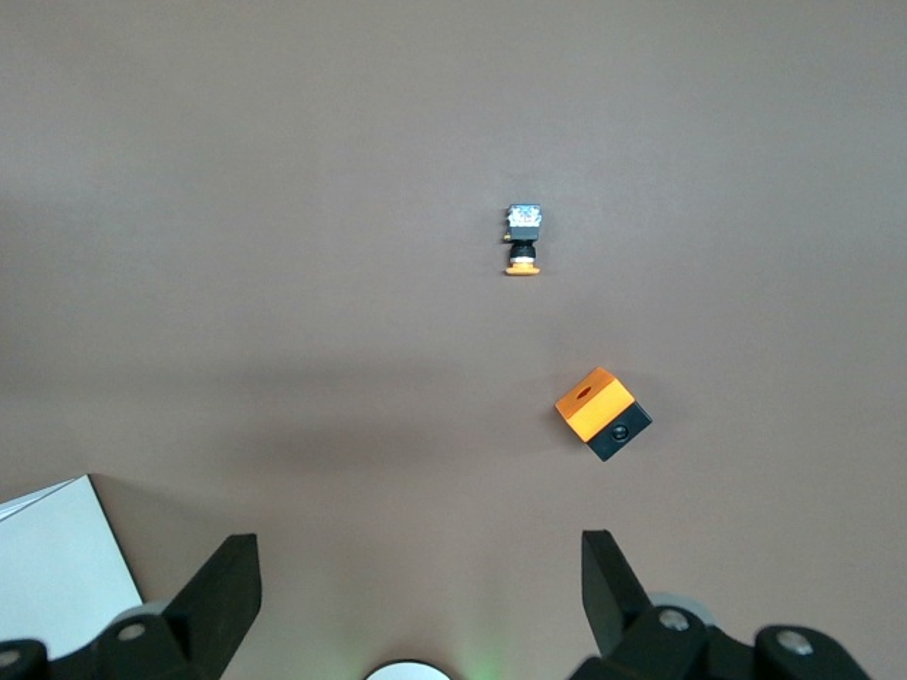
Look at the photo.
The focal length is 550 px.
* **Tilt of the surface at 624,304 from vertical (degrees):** 90 degrees
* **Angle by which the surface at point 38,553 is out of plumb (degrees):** 2 degrees
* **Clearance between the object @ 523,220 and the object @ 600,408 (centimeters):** 12.9 centimetres
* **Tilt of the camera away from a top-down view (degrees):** 8 degrees
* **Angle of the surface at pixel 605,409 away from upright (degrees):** 87 degrees
